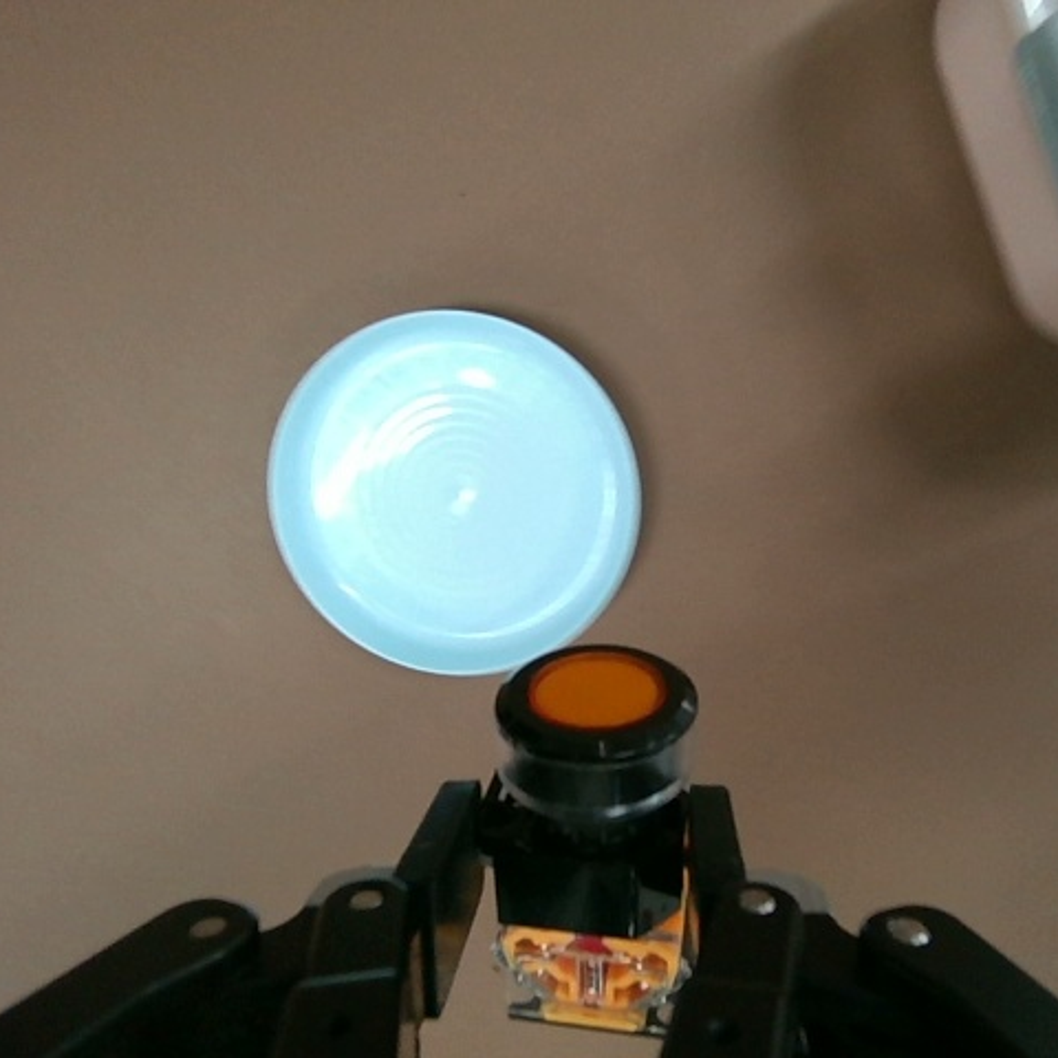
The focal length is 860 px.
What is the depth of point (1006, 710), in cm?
47.2
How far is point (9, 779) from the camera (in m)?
0.48
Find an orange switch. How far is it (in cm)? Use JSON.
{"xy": [596, 772], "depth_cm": 13.3}
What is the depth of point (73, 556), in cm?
45.4
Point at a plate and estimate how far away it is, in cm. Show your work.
Location: (457, 490)
Edge pixels: (267, 493), (640, 493)
Apparent span = 640 - 267 = 373 px
Physical span: about 18.8 cm
Depth = focal length * physical span / apparent span = 860 * 18.8 / 373 = 43.3 cm
